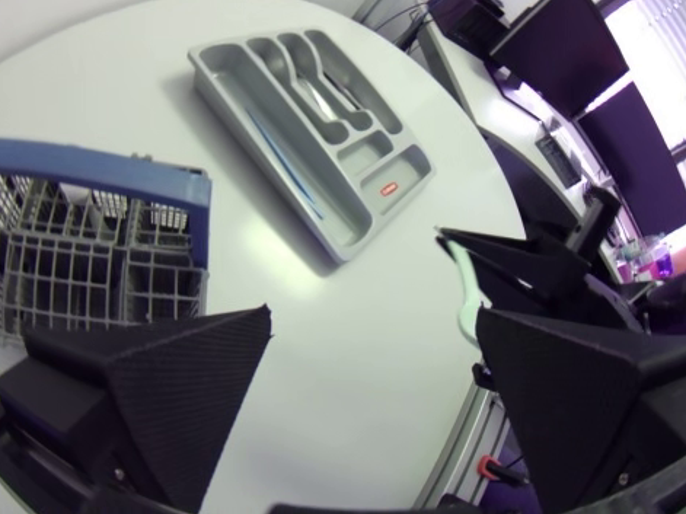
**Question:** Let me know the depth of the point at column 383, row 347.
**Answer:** roughly 41.0 centimetres

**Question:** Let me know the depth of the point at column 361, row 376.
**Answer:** roughly 38.0 centimetres

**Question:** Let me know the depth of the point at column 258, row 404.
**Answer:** roughly 31.1 centimetres

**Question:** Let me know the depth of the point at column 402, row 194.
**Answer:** roughly 51.3 centimetres

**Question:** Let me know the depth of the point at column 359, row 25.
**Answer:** roughly 70.3 centimetres

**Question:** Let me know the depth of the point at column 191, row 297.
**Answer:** roughly 20.0 centimetres

